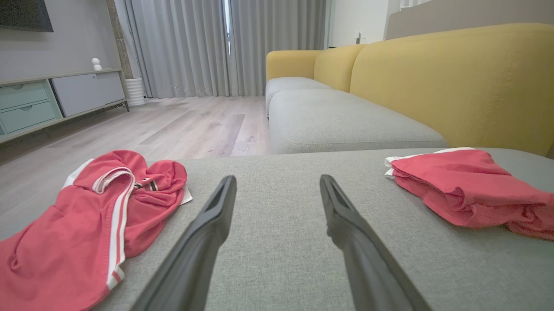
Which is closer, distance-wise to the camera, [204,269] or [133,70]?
[204,269]

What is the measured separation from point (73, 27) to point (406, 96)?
3221 mm

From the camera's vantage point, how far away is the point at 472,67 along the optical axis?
2.064ft

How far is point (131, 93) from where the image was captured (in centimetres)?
273.7

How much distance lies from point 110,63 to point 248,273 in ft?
11.80

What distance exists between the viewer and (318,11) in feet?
10.39

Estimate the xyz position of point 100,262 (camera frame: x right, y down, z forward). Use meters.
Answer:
(-0.166, 0.093, 0.193)

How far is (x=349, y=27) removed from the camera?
231.3 cm

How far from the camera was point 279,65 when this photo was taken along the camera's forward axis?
2.67m

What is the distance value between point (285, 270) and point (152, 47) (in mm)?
4067

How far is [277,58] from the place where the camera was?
2.64m

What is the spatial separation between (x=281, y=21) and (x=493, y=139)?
3.39 m

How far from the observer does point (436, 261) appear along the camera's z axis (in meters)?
0.20

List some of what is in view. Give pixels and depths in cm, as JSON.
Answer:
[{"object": "low cabinet", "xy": [43, 99], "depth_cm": 151.8}]

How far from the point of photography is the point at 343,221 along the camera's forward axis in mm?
78

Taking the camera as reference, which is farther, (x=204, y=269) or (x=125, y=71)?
(x=125, y=71)

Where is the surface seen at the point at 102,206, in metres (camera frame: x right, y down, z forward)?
(-0.190, 0.045, 0.226)

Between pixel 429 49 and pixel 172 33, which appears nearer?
pixel 429 49
